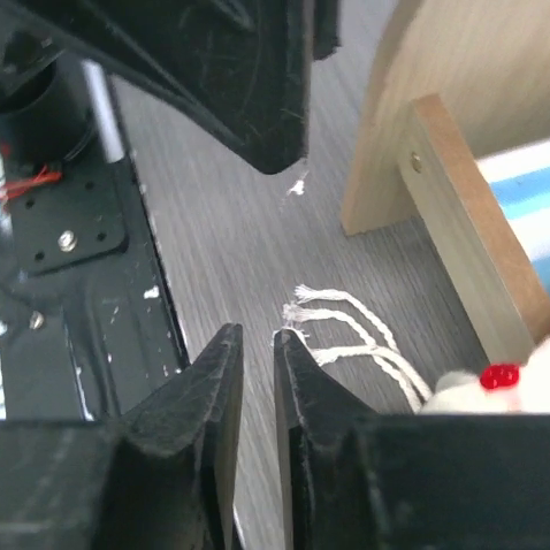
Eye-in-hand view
Input: Which of left or right would make the claim 'the wooden bed leg at [508, 305] isn't on the gripper's ___' a lie, judging by the camera view?
Output: Right
Input: Scanning the gripper left-to-right across the camera view, does it line up with the wooden bed leg at [508, 305] after or before crossing where it is now?
Output: After
